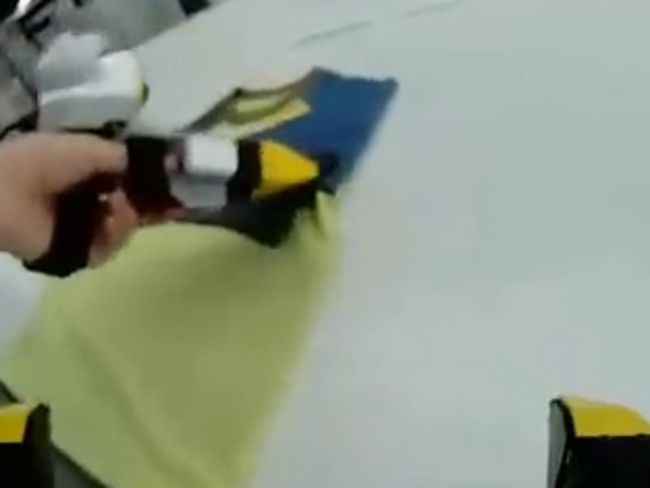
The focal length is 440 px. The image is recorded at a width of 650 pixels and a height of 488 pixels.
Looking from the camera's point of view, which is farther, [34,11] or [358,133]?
[34,11]

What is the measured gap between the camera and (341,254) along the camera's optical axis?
0.275 m

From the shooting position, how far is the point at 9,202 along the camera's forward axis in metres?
0.187

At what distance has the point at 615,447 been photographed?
71mm

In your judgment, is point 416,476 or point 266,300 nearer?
point 416,476

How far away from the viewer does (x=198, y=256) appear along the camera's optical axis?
345mm

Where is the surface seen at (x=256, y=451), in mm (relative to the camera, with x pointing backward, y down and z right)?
(-206, 107, -33)

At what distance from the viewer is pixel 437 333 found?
20.9cm

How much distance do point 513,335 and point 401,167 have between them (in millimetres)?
155

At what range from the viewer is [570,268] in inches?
7.61

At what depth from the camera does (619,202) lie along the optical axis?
0.199m

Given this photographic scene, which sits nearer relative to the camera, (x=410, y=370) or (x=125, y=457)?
(x=410, y=370)

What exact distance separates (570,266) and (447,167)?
0.115 meters

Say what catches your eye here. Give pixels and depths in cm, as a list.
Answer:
- garment [192, 331]: 28.9 cm

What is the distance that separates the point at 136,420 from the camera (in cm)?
25.4

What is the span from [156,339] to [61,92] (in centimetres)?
18.3

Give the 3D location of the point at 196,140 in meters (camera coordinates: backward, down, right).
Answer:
(-0.236, -0.058, -0.072)

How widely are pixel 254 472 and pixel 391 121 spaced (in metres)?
0.276
